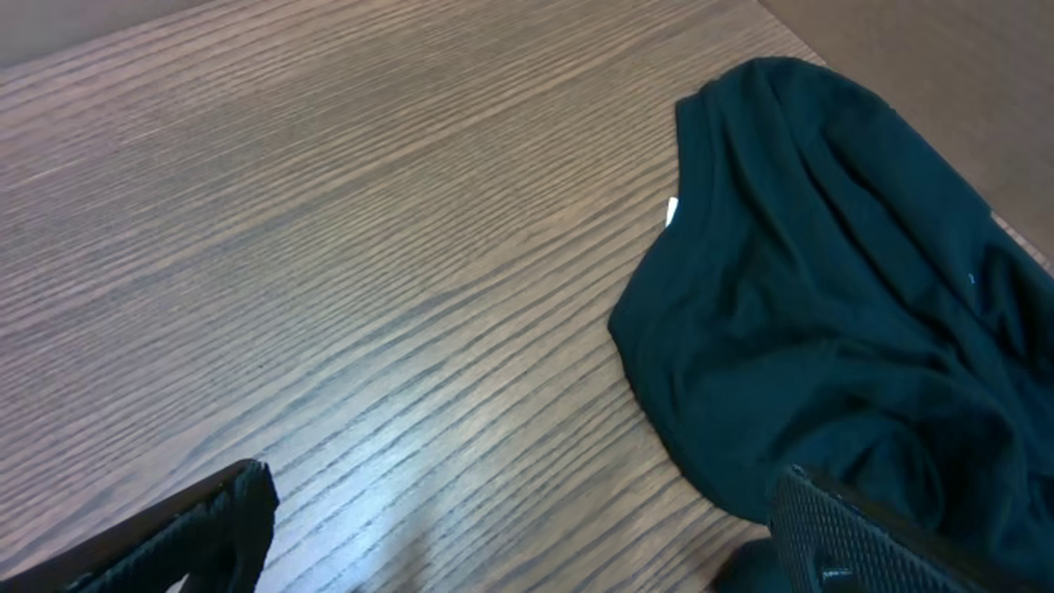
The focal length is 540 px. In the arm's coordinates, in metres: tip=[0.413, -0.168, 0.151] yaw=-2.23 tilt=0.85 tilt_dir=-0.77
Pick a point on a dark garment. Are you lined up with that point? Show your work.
Dark garment: pixel (832, 318)
Going straight down, the gripper lands at: (478, 511)
Gap right in the image ≈ 0.177 m
Gap up in the image ≈ 0.094 m
Image right, in the arm's axes = (cos(yaw), sin(yaw)) = (cos(-2.23), sin(-2.23)) = (-0.612, -0.790)
Image up, in the arm's axes = (-sin(yaw), cos(yaw)) = (0.790, -0.612)
Move = gap right × image right + gap up × image up = 0.177 × (-0.612, -0.790) + 0.094 × (0.790, -0.612) = (-0.034, -0.197) m
Goal = tip + move = (0.413, -0.168) + (-0.034, -0.197) = (0.379, -0.365) m
Length of the move = √((-0.034)² + (-0.197)²) = 0.200 m
Lined up (within 0.02 m)? 0.200 ≥ 0.02, so no
